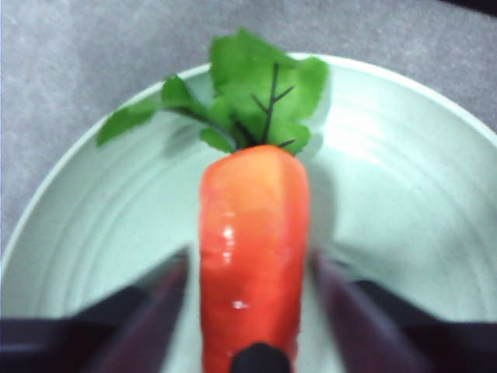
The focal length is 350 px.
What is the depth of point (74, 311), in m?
0.149
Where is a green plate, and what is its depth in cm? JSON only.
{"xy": [401, 163], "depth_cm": 14.1}
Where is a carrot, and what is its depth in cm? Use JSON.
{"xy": [254, 190], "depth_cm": 10.6}
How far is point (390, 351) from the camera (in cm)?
7.9
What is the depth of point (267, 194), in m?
0.105
